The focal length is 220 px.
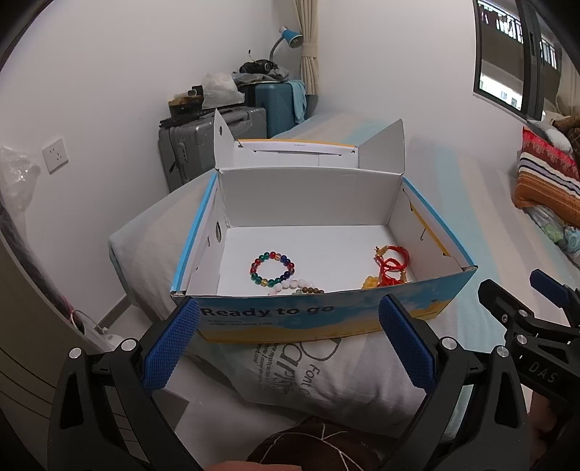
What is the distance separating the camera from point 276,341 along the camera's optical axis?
250 millimetres

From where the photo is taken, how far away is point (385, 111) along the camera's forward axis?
3.515 feet

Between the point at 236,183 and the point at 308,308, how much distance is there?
24.1 cm

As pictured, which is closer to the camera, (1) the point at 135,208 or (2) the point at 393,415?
(2) the point at 393,415

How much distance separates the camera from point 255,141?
0.54 metres

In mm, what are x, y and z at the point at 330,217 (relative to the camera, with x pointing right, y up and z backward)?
(81, 38, -413)

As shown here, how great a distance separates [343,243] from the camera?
389 millimetres

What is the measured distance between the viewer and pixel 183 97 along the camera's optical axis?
2.234ft

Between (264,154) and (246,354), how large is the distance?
0.47 m

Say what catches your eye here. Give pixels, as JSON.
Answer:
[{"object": "multicoloured bead bracelet", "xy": [272, 268]}]

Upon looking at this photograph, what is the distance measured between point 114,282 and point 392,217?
1.05m

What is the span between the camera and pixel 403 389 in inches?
8.06

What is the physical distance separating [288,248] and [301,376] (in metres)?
0.21

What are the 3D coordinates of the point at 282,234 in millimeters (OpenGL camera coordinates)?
(-9, 6, -400)

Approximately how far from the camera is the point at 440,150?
3.065 ft

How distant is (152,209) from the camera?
49.1cm

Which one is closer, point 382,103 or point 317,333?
point 317,333

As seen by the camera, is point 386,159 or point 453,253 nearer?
point 453,253
